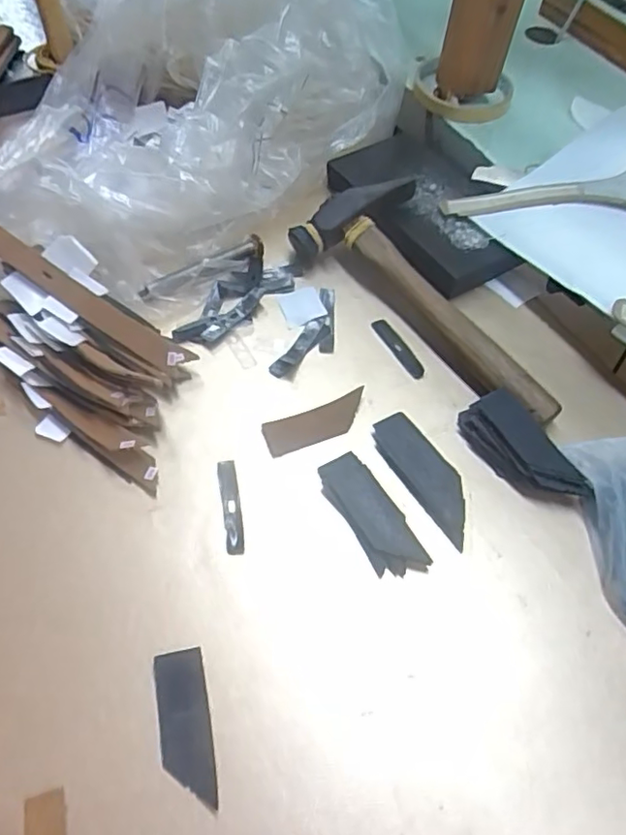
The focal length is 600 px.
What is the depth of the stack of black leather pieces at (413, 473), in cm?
34.2
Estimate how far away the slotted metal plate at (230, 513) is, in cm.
32.9
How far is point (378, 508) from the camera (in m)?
0.322
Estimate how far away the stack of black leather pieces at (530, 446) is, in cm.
34.4
